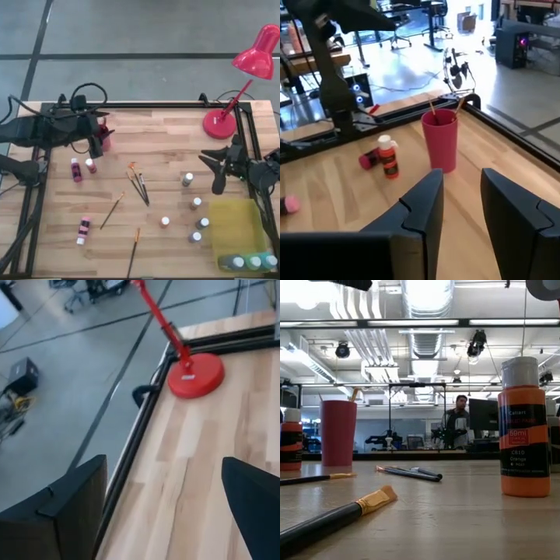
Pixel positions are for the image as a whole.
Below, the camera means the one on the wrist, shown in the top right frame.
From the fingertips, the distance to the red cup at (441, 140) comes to 416 millimetres.
